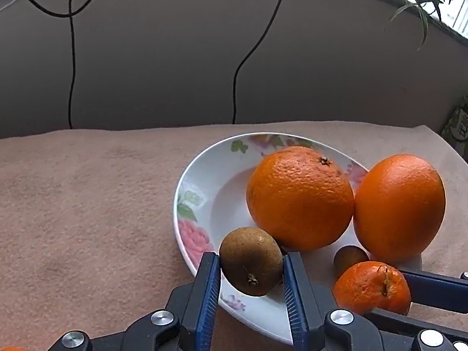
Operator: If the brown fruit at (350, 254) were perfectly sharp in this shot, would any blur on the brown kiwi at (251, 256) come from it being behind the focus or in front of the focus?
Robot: in front of the focus
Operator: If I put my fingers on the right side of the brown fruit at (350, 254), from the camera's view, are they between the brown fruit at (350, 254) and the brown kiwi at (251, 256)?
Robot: no
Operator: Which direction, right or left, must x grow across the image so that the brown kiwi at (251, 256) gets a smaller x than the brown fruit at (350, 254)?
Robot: right
